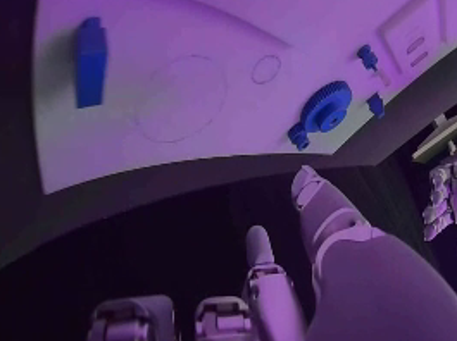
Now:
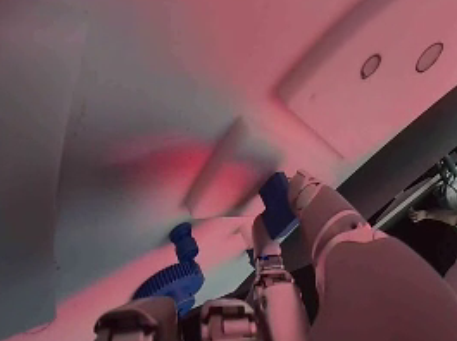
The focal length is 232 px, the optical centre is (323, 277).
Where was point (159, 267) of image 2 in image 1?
[336, 79]
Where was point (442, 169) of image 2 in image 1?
out of view
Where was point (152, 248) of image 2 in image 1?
[347, 57]
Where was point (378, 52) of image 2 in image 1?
out of view
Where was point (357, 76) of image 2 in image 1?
out of view
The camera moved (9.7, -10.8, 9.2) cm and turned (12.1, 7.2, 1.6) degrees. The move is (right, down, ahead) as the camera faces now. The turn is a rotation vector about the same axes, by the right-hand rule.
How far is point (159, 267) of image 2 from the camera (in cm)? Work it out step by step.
Same point in image 1: (336, 79)
Lens distortion: too large to triangulate
Estimated depth ≈ 13.9 cm
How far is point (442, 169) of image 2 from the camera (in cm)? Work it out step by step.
Same point in image 1: out of view, so can't triangulate
Estimated depth ≈ 133.1 cm
